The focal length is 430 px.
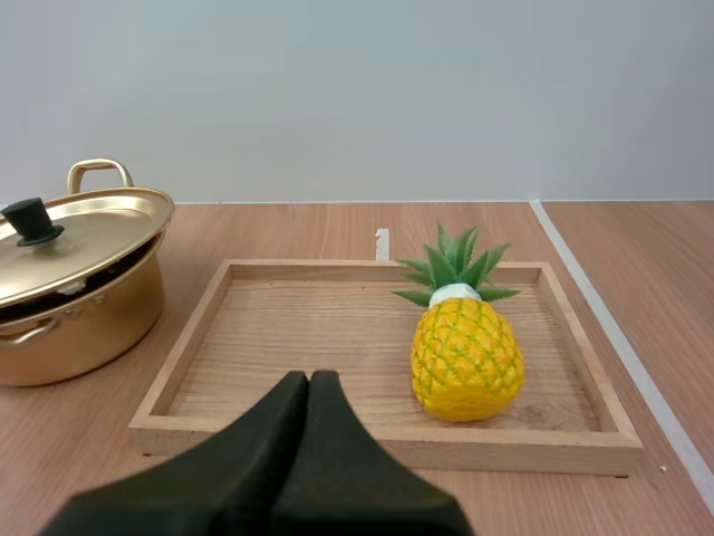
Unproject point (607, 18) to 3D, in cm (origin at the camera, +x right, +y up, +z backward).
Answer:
(20.7, 21.2, -35.7)

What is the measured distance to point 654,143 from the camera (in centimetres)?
42.2

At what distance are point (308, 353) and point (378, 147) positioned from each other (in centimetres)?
24.5

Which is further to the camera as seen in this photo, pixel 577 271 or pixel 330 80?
pixel 330 80

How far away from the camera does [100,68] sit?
407mm

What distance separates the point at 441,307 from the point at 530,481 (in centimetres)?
9.9

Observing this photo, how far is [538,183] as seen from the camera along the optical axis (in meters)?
0.457

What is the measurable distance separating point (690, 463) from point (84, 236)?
1.239 feet

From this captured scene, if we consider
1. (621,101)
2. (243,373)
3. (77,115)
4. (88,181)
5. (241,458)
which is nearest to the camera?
(241,458)

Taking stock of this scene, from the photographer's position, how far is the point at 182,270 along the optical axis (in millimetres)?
385

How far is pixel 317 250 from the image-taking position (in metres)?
0.404

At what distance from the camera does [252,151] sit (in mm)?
452

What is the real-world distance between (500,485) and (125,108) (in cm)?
46.1

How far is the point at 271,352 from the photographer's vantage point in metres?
0.288

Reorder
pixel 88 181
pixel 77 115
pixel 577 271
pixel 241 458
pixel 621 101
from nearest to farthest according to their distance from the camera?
pixel 241 458, pixel 577 271, pixel 621 101, pixel 77 115, pixel 88 181

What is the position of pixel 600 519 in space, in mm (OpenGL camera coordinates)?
(114, -117, -202)

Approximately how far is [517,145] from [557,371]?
25.3 cm

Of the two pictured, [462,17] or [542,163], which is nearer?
[462,17]

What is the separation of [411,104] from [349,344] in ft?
0.814

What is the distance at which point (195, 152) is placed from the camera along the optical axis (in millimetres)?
456

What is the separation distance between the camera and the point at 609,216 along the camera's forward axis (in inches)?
17.18

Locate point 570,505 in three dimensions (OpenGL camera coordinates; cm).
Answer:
(10.2, -11.3, -20.8)

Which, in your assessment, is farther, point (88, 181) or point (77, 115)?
point (88, 181)
